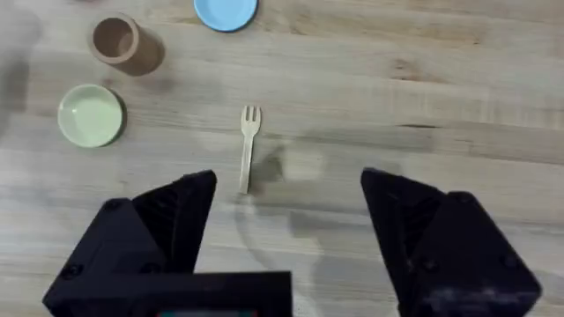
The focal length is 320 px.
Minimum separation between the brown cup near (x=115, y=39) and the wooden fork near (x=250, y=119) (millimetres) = 119
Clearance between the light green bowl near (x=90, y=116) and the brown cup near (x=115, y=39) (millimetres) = 32
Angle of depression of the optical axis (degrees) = 89
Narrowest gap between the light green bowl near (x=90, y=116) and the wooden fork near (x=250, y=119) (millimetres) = 147
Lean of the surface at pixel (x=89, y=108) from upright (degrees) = 88
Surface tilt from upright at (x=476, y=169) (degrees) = 90
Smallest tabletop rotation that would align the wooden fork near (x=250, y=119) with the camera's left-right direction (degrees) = 89
